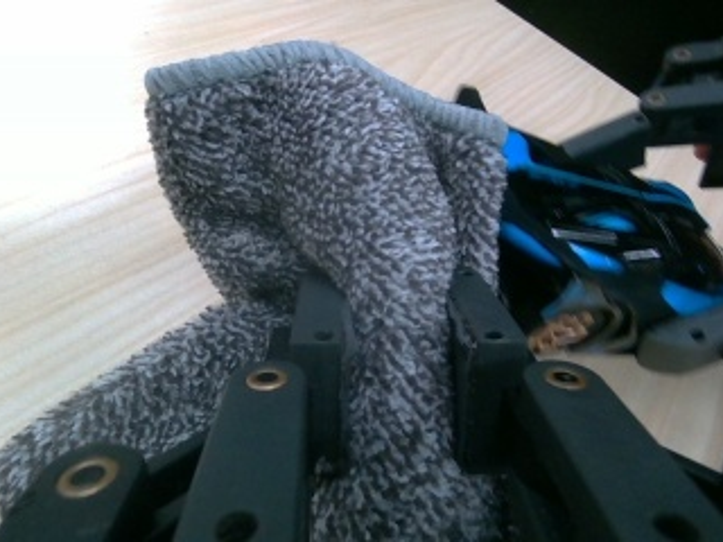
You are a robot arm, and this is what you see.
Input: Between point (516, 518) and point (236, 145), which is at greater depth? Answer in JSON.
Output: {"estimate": "point (236, 145)"}
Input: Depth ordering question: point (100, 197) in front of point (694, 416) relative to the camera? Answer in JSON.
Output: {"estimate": true}
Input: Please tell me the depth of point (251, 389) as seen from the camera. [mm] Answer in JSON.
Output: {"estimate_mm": 68}
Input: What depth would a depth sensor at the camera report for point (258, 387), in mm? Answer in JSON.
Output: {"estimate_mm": 69}
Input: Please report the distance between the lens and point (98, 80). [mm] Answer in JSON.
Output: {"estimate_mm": 229}
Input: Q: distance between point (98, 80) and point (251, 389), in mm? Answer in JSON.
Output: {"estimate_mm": 224}
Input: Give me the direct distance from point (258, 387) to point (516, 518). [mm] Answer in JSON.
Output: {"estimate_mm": 41}
